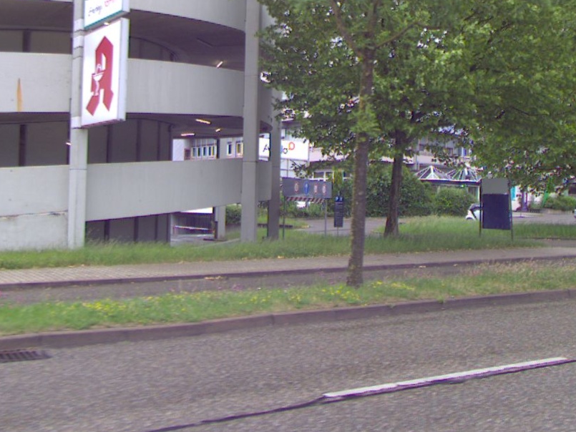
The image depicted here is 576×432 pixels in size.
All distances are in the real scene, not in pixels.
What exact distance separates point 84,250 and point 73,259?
22.4 inches

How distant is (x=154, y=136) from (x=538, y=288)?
18523 mm

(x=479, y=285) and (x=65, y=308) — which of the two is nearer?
(x=65, y=308)

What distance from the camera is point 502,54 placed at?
68.1 ft

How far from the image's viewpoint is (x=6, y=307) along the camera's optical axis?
28.0 ft

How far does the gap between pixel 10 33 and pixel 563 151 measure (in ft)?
87.0

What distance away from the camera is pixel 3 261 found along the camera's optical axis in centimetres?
1512

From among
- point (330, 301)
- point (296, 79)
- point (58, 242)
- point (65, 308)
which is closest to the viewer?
point (65, 308)

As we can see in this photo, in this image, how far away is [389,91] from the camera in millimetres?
19100

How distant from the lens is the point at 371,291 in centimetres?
1066

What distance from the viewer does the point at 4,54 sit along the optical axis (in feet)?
57.6

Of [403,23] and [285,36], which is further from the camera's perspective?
[285,36]

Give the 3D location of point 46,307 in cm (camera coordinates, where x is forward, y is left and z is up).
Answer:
(862, 300, -108)

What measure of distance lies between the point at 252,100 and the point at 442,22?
519 inches

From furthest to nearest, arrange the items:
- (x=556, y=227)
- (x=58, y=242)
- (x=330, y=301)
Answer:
(x=556, y=227) → (x=58, y=242) → (x=330, y=301)

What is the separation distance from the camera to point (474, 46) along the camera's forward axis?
870 inches

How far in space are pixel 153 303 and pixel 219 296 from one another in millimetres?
986

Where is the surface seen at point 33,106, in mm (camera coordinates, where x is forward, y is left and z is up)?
(17997, 6696, 2759)

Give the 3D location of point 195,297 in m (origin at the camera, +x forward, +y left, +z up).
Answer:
(9.51, 1.25, -1.06)

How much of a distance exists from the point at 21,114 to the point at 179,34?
292 inches

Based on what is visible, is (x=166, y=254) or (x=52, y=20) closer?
(x=166, y=254)

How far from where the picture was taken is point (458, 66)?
68.8 ft

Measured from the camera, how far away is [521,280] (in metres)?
12.5
